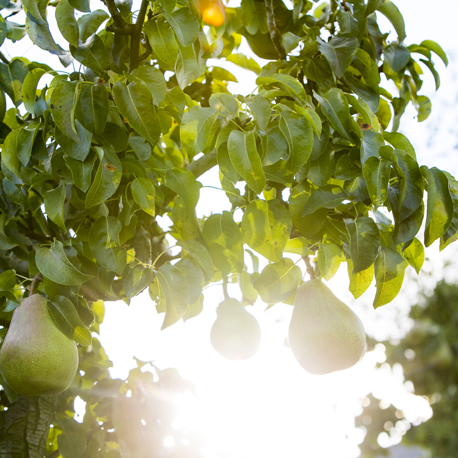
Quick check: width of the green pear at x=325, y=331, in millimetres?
81
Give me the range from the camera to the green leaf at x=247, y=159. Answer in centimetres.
60.8
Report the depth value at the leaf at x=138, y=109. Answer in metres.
0.659
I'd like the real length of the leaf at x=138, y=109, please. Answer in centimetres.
7.0
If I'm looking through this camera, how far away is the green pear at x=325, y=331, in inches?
28.1
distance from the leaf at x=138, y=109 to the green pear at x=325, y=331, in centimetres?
30.9
